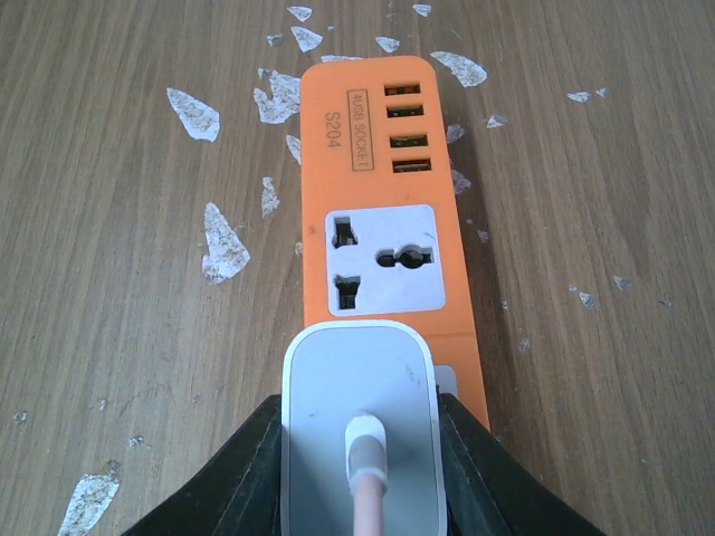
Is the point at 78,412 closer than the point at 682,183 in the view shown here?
Yes

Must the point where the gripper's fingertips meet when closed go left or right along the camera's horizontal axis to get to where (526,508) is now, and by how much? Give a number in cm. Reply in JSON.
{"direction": "right", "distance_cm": 1.9}

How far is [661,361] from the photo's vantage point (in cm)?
14.8

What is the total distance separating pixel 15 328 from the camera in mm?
159

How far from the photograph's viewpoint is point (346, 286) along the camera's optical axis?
0.13m

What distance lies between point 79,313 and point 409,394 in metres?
0.14

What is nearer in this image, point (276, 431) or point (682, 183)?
point (276, 431)

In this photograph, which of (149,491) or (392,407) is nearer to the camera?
(392,407)

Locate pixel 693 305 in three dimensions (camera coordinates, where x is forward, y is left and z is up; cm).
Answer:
(15.4, -11.9, -1.3)

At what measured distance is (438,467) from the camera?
74 mm

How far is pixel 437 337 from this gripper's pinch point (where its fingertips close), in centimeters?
3.7

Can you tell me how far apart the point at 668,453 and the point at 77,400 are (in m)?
0.20

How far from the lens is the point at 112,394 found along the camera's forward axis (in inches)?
5.90

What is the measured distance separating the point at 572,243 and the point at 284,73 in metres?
0.14

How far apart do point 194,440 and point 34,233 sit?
107 millimetres

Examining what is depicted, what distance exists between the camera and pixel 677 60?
19.1cm

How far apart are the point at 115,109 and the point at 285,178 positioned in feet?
0.28

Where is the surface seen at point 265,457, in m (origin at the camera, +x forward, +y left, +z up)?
(0.069, 0.015, -0.030)

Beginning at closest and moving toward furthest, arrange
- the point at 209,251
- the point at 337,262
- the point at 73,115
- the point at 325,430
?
the point at 325,430, the point at 337,262, the point at 209,251, the point at 73,115

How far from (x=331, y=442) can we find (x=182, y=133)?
15.9cm

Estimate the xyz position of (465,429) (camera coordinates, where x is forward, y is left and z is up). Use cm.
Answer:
(7.3, -1.8, -2.7)

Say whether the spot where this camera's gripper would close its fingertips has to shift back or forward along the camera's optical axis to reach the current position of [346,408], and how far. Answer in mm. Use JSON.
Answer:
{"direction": "back", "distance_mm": 19}

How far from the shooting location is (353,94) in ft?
0.49

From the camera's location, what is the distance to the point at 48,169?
0.599 feet

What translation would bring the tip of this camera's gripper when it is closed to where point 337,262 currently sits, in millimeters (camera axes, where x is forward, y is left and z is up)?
(35, 7, 35)

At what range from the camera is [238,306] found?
159 mm

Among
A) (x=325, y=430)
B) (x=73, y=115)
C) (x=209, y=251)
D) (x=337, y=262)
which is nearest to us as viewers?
(x=325, y=430)
